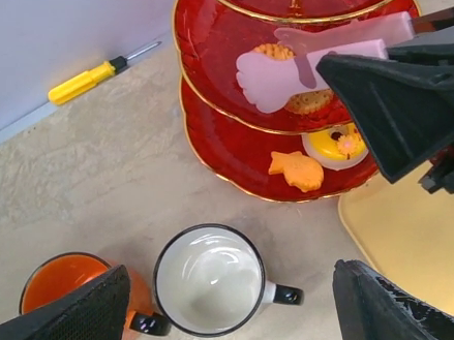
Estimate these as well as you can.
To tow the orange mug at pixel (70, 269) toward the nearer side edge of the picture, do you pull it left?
yes
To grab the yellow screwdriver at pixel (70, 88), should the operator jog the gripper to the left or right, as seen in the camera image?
left
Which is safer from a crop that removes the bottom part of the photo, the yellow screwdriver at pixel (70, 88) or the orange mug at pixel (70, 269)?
the yellow screwdriver
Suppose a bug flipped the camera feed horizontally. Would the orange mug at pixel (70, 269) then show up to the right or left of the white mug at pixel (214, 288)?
right
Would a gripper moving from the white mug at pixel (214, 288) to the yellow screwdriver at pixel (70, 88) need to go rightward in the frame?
no
